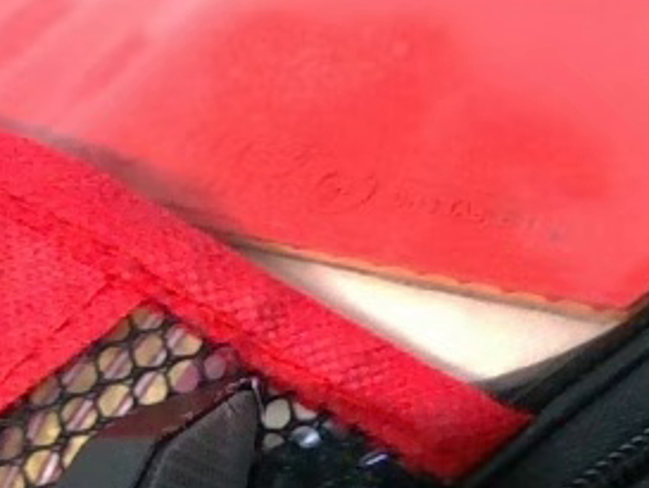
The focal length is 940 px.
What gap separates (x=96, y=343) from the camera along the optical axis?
0.115 m

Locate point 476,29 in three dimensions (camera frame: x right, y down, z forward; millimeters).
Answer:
(19, -27, 119)

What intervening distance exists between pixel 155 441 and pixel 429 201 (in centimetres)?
4.7

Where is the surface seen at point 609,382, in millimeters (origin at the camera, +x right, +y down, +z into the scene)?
(29, 14, 92)

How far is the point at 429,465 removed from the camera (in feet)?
0.309

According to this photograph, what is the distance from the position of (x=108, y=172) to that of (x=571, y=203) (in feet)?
0.196

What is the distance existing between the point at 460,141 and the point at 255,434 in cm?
4.3

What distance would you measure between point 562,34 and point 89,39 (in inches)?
2.64

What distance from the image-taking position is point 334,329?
10.2 cm

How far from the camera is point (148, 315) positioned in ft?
0.369

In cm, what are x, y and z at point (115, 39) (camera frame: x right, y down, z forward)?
(-2.9, -2.8, 14.0)

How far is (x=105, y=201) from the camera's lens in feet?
0.397

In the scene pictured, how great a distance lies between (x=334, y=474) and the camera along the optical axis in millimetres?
97

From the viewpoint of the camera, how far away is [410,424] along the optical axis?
96 mm

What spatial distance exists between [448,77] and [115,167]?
4.5 cm

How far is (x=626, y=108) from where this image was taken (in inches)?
4.22

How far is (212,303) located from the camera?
107mm

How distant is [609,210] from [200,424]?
50mm
